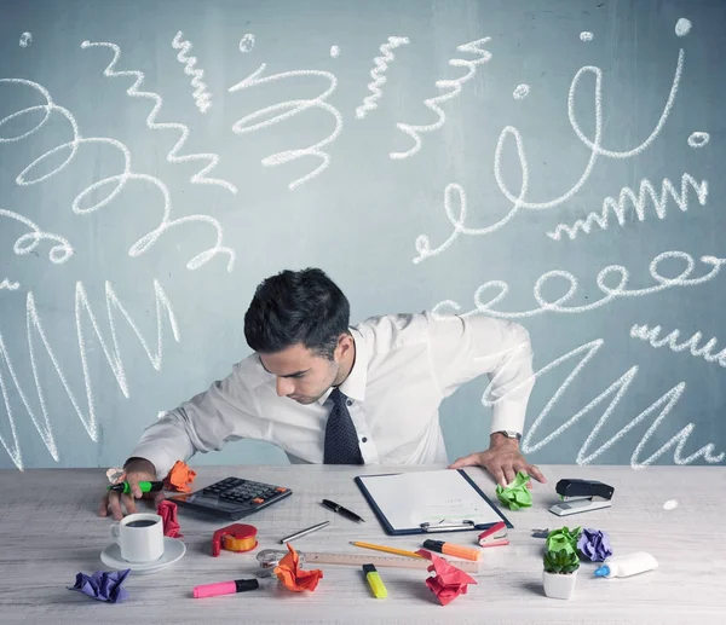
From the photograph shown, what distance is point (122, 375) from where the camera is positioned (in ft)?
10.6

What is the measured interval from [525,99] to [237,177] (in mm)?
1137

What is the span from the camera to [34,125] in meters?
3.13

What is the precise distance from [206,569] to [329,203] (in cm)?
199

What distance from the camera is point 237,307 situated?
10.5ft

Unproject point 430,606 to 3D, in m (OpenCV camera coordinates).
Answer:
(0.10, 0.44, 1.25)

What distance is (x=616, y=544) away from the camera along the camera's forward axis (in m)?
1.45

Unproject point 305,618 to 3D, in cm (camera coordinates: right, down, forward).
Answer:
(-8, 45, 121)

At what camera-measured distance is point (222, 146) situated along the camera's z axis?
3.14 meters

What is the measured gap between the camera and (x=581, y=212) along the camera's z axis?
317cm

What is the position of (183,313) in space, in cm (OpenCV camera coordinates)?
(-70, 0, 320)

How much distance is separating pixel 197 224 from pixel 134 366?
2.02ft

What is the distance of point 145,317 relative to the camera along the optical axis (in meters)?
3.21

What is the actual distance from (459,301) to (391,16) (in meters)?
1.11

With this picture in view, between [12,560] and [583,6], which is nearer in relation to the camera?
[12,560]

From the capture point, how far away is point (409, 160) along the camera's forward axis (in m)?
3.15

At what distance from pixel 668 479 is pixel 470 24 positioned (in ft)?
6.45

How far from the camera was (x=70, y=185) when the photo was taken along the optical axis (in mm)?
3154

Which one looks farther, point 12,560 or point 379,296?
point 379,296

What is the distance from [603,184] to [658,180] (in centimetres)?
21

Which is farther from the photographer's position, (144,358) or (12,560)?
(144,358)
